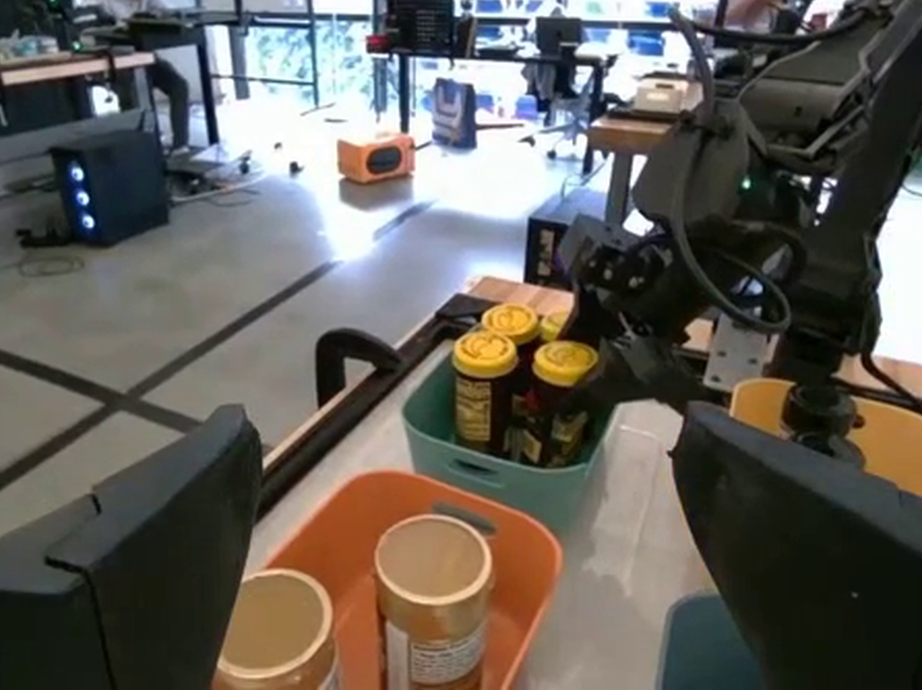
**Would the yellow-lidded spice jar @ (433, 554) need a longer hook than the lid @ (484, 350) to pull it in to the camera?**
No.

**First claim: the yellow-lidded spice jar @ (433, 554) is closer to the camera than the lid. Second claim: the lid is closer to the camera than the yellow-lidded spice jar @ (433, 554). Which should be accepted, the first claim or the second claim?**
The first claim.

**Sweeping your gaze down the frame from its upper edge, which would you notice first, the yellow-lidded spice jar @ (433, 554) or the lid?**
The lid.

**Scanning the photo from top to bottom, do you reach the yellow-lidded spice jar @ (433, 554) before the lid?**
No.

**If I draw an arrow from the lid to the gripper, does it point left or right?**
Left.

